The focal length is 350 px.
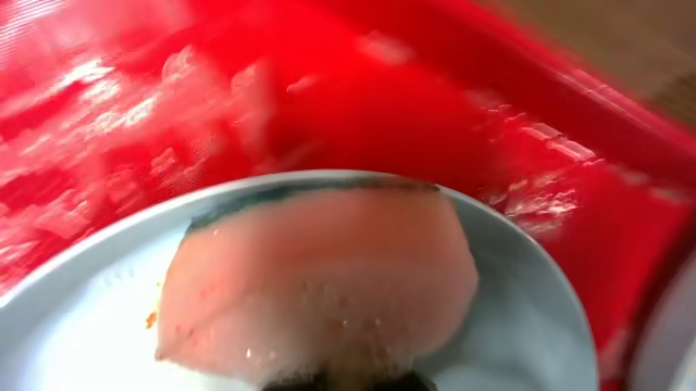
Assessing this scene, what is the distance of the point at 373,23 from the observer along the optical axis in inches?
3.59

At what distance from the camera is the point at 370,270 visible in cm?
6.6

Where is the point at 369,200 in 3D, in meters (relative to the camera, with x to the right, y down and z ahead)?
(0.004, 0.001, 0.070)

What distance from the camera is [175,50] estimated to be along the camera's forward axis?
0.082m

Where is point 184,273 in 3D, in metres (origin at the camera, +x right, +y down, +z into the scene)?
(-0.033, 0.016, 0.071)

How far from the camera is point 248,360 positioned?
6.5cm

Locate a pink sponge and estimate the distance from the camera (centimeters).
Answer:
(321, 276), 6.5 centimeters

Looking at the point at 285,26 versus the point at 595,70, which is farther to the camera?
the point at 595,70

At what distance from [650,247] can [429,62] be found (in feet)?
0.403

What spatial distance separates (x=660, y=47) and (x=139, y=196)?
174 mm

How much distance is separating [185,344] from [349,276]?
0.035m

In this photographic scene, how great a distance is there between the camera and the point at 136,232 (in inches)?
3.00

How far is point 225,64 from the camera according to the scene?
0.281 ft

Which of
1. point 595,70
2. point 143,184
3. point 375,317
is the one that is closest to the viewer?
point 375,317

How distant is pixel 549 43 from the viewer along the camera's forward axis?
111mm

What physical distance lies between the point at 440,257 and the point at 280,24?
0.067 meters

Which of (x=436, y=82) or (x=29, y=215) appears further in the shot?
(x=436, y=82)

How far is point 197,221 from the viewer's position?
0.075 metres
